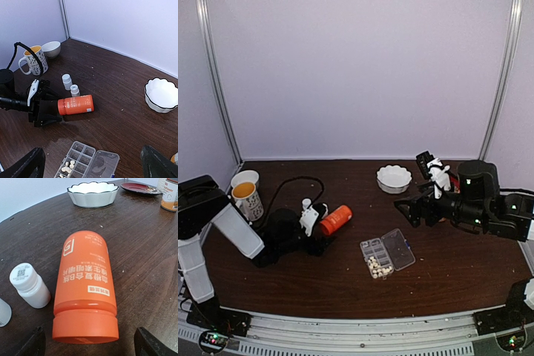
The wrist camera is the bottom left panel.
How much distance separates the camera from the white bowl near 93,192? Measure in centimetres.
25.1cm

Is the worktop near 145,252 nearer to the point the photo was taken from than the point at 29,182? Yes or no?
yes

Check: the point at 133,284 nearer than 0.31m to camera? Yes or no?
yes

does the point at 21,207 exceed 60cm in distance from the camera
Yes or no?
no

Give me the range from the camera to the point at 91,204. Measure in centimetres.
28.2cm

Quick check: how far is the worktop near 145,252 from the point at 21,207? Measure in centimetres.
42.0cm

